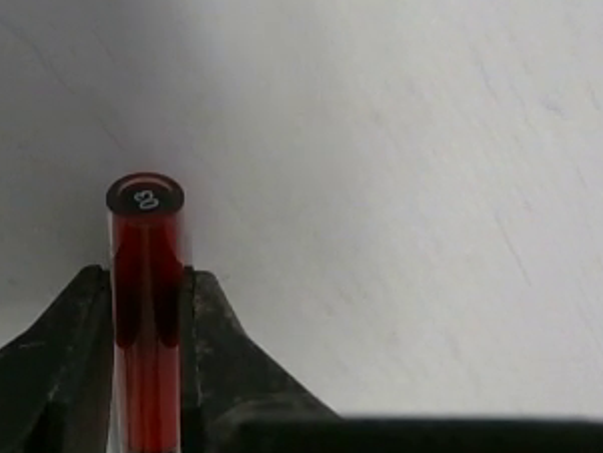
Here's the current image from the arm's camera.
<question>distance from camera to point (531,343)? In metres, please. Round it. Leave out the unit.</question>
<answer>0.20</answer>
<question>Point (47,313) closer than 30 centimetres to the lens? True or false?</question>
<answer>true</answer>
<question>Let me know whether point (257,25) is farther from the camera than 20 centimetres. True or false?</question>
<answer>false</answer>
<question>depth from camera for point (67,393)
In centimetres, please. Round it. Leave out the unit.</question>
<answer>8</answer>
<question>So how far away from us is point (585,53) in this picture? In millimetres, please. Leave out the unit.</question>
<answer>147</answer>
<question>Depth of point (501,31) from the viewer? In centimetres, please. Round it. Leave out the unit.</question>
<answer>14</answer>
